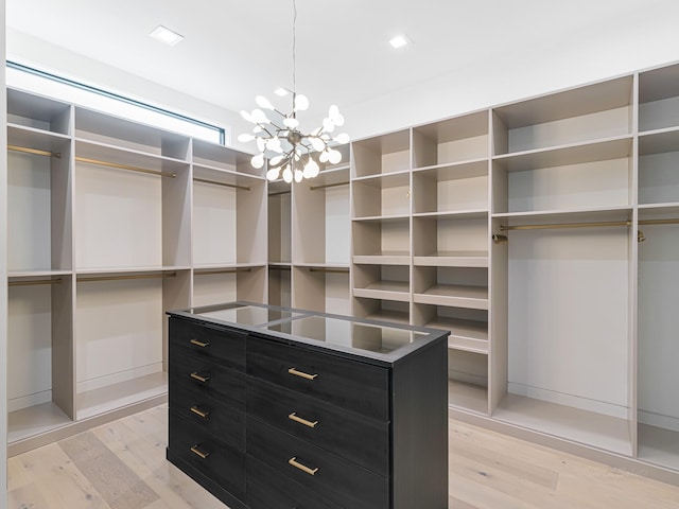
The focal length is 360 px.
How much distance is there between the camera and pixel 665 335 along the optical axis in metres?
2.49

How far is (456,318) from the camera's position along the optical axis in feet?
11.0

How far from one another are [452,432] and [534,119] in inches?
97.2

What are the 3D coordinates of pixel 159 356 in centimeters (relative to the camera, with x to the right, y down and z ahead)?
(-183, 104, 369)

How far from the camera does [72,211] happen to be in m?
2.66

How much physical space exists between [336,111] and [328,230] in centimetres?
227

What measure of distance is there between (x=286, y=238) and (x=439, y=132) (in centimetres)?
235

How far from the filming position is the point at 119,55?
3.05 meters

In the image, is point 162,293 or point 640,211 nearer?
point 640,211

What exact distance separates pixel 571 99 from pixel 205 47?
278cm

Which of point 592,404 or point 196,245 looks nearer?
point 592,404

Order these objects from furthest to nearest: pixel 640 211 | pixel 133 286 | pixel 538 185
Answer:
pixel 133 286, pixel 538 185, pixel 640 211

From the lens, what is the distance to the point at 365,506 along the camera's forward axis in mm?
1369

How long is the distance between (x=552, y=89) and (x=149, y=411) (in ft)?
13.8

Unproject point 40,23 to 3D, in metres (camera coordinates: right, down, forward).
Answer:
(-2.16, -1.67, 2.63)

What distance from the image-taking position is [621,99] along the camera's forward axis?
2.48 m

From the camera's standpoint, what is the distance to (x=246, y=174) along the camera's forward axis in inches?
154

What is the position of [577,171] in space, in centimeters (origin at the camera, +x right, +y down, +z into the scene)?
(183, -64, 280)

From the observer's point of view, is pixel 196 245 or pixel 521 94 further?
pixel 196 245

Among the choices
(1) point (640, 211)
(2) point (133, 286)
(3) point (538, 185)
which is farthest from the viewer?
(2) point (133, 286)

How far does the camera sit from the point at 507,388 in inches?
124

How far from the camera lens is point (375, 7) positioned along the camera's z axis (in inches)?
98.3

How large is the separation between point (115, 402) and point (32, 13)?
9.60 feet
